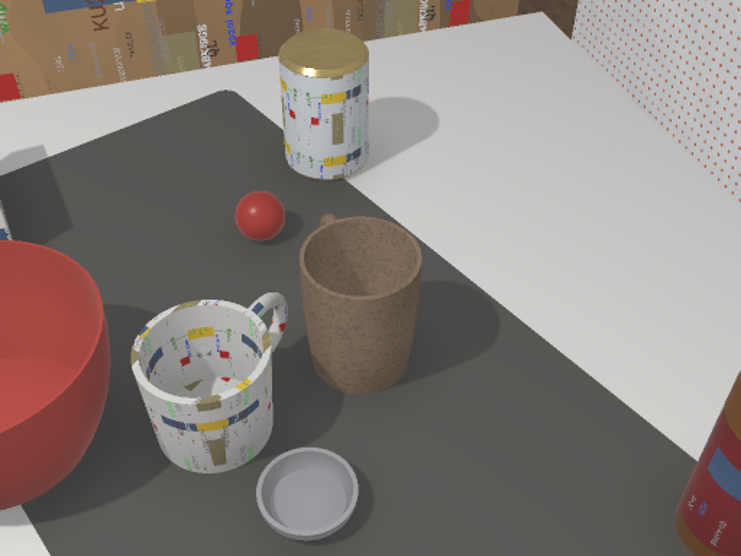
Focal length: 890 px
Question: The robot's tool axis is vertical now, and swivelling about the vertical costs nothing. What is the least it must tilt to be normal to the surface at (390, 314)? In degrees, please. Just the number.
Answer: 89

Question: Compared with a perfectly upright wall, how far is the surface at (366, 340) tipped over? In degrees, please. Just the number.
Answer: 2

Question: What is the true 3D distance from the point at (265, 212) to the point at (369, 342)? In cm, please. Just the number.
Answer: 17.7

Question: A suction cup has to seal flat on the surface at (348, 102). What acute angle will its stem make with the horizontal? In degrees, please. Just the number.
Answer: 0

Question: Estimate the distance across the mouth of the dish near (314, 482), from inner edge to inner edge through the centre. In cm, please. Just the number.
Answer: 5.5

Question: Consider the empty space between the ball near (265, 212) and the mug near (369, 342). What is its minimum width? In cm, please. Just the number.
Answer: 6.3

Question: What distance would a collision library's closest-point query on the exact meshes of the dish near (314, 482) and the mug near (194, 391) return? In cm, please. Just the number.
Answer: 1.9

